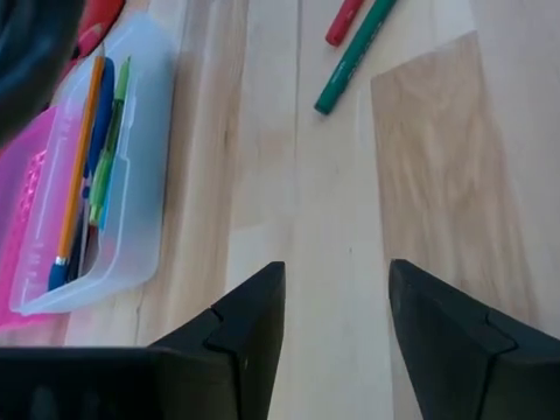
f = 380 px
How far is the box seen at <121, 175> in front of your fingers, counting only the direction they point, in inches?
5.0 inches
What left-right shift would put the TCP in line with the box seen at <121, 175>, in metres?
left 0.122 metres
